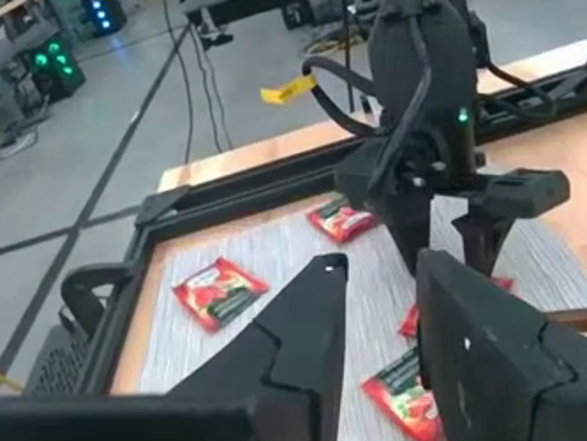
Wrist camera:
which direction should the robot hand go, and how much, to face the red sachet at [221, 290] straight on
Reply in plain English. Shift it 10.5 cm left and 23.2 cm down.
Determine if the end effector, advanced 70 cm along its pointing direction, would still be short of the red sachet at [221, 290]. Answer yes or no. no
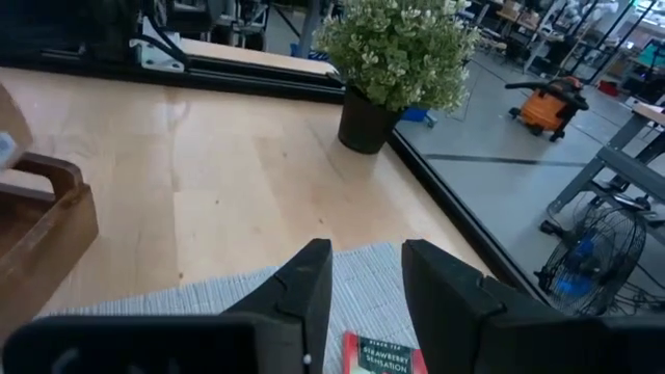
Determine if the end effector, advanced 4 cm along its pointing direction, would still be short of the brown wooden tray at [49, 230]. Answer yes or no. yes
